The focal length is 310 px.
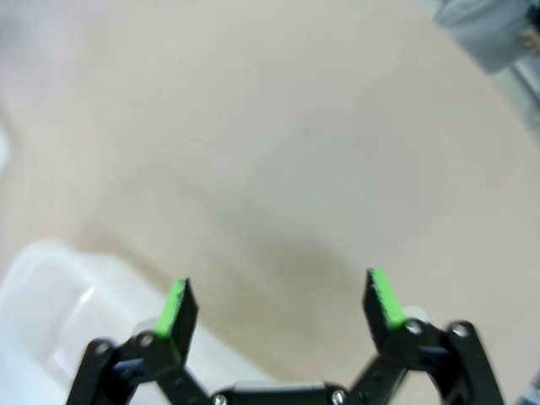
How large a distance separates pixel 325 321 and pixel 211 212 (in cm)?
14.4

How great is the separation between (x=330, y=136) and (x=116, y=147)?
0.202 m

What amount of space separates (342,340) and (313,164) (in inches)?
6.63

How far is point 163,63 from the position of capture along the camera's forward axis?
0.267 metres

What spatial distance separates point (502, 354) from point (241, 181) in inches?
14.77

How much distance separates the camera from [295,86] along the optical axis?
0.271m

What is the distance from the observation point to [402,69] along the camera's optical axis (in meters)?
0.275

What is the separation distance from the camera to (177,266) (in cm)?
26.6

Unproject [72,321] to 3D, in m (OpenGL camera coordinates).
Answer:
(-0.212, -0.120, -0.264)

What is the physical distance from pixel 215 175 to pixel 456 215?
0.788ft

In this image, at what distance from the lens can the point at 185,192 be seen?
0.267 metres

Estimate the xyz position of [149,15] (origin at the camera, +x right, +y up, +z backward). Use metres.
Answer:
(-0.131, 0.209, -0.268)

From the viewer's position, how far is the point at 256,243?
0.880ft

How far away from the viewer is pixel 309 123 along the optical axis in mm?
270

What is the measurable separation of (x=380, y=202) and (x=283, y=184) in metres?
0.091

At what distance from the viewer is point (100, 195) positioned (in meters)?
0.265

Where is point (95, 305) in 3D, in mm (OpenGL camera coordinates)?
(-176, -97, -264)

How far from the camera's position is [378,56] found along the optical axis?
10.80 inches
